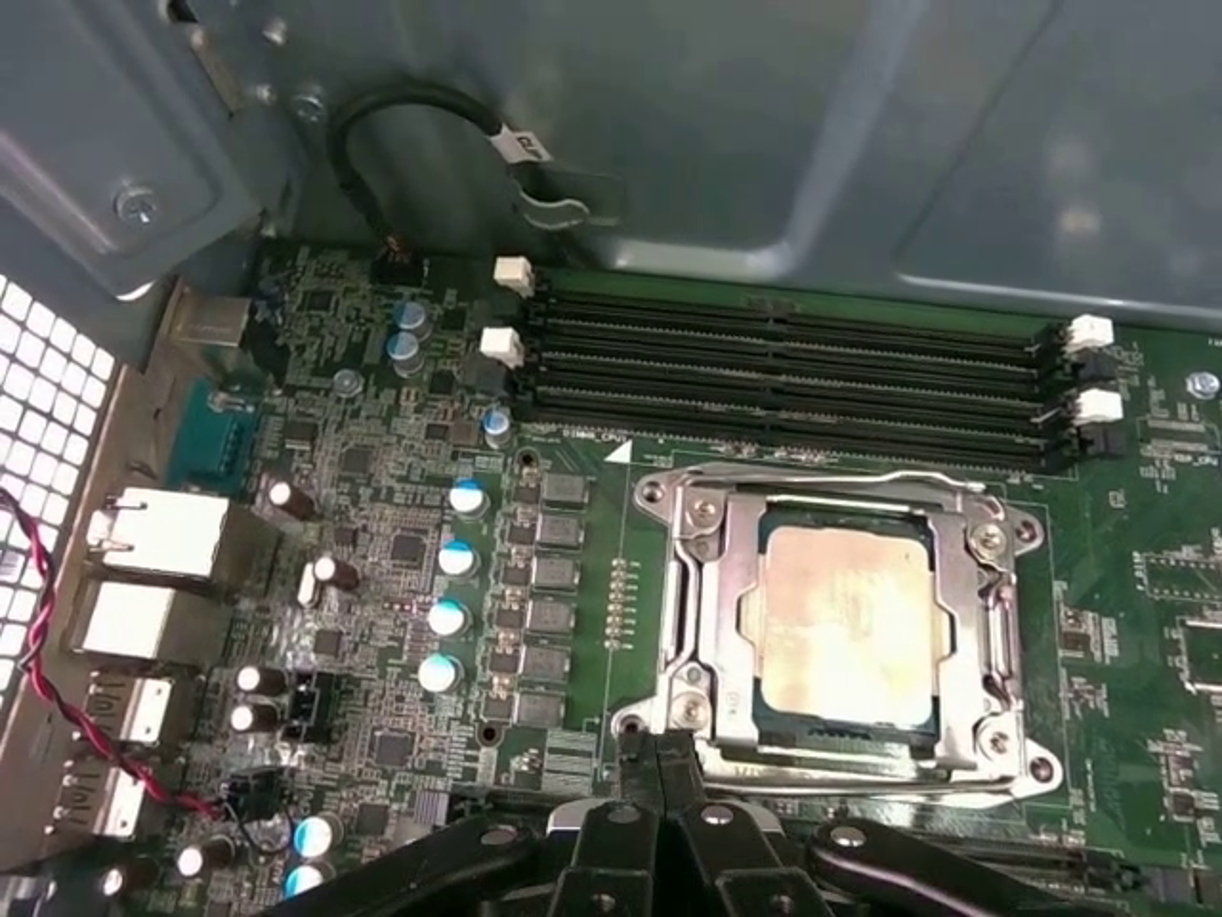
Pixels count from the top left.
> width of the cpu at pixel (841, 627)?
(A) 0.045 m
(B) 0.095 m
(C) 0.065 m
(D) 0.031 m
(A) 0.045 m
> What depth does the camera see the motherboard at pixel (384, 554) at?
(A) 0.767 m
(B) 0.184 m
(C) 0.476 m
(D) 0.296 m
(B) 0.184 m
